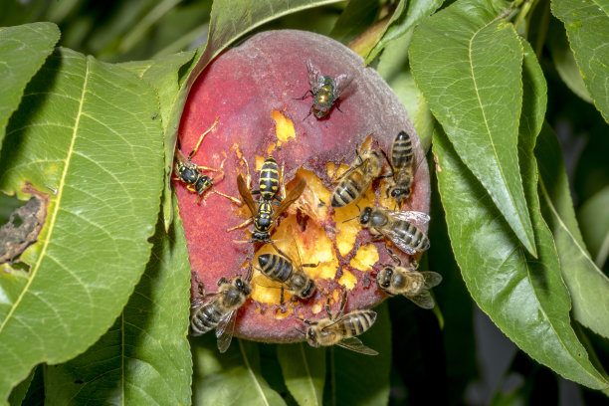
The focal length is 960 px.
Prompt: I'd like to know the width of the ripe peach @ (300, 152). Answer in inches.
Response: Approximately 2.0 inches.

